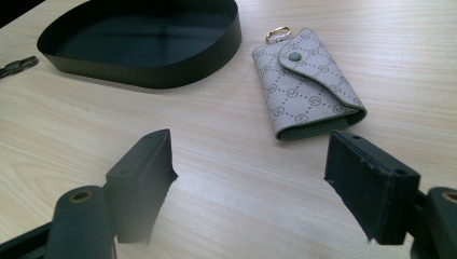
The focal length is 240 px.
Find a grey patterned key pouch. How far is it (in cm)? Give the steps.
Position in the image: (315, 105)
Edge pixels: (266, 101), (341, 71)
Apparent span = sqrt((341 - 266)^2 + (101 - 71)^2) = 81 px
Real span: about 6.2 cm
Distance from the camera = focal length * real span / apparent span = 240 * 6.2 / 81 = 18.4 cm
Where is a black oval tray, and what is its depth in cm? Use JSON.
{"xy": [151, 44], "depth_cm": 30.4}
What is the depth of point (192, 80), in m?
0.241
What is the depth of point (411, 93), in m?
0.185
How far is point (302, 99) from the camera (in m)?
0.175
